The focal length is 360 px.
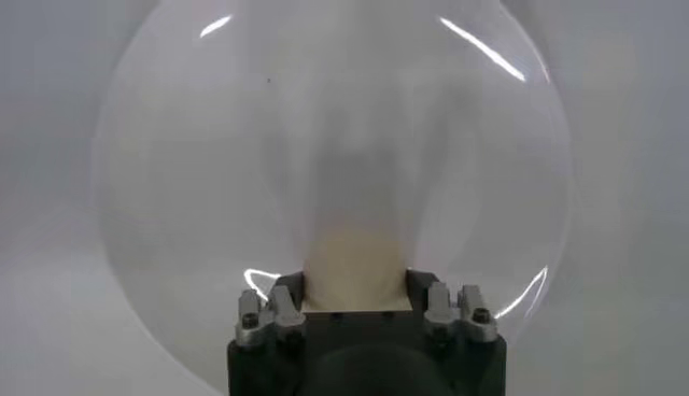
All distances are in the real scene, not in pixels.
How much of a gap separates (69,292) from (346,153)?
22.2cm

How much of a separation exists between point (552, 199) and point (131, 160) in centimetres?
29.1

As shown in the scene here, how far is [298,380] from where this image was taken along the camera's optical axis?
0.13 meters

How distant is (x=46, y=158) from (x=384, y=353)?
0.27 m

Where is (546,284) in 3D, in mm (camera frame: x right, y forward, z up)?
(141, 248, -57)

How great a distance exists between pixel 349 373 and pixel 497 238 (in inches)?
6.71

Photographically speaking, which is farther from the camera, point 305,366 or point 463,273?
point 463,273

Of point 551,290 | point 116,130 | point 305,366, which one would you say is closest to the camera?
point 305,366

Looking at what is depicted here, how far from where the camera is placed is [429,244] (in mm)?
256

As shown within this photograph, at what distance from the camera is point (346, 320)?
0.16 meters

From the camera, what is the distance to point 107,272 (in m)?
0.25

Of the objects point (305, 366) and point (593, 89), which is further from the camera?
point (593, 89)

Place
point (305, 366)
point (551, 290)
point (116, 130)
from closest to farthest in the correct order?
point (305, 366) < point (116, 130) < point (551, 290)

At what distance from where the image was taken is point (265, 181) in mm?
252

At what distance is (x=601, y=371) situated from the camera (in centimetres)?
26.5

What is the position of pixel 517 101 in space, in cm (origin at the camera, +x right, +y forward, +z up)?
(11.9, 24.7, 7.2)

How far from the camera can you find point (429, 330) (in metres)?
0.15

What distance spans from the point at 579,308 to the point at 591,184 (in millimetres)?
94

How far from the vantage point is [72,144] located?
0.25 metres

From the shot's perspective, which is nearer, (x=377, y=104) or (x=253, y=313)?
(x=253, y=313)

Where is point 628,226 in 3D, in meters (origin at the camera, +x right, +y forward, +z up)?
(0.213, 0.266, -0.017)

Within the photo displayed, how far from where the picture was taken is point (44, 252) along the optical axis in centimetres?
25.1

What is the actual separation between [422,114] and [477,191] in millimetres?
68
